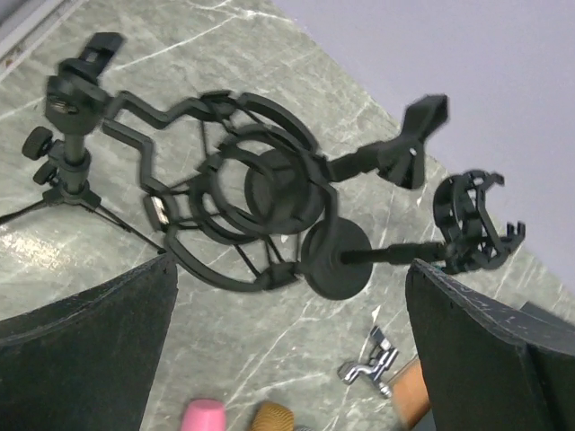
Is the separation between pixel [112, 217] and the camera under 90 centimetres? yep
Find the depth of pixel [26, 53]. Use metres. around 0.383 metres
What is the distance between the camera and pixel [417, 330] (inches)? around 5.1 inches
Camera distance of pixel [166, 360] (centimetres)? around 40.5 centimetres
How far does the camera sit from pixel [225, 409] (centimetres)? around 42.6 centimetres
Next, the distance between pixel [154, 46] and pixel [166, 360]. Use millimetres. around 343 millimetres
